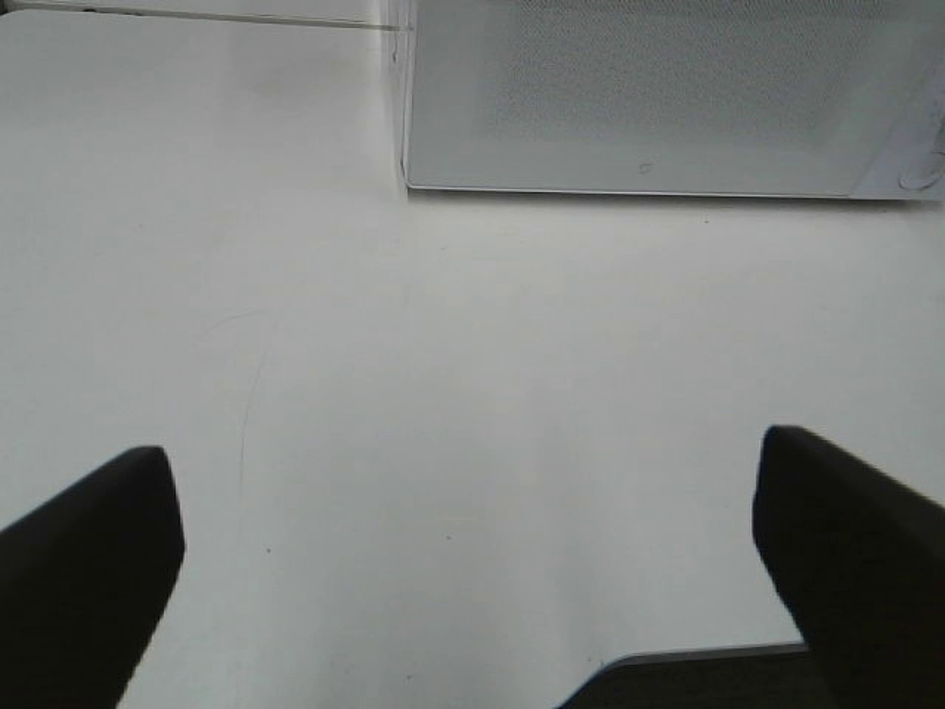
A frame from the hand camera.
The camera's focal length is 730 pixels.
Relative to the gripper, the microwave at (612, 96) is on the right.
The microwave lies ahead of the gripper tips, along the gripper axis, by 383 mm.
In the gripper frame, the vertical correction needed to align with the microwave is 41 mm up.
